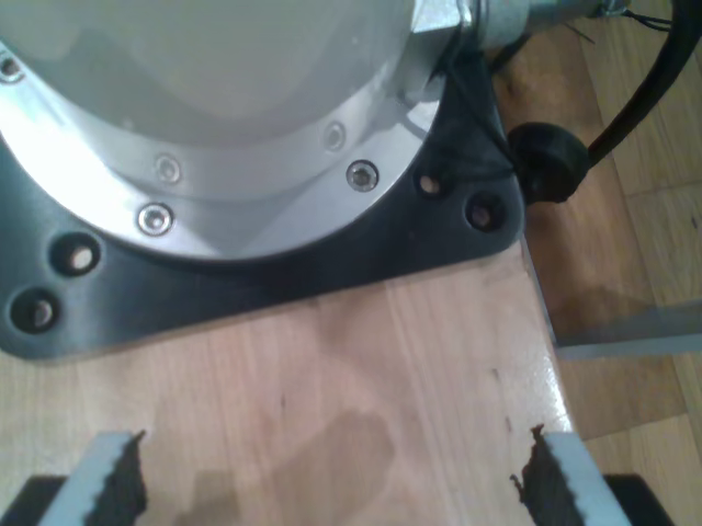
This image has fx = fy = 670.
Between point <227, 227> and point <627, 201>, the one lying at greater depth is point <627, 201>.
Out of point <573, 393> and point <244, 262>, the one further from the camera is point <573, 393>.
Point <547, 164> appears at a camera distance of 19.1 cm.
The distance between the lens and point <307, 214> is 17.4 cm.
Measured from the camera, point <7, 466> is 17.1 cm away.
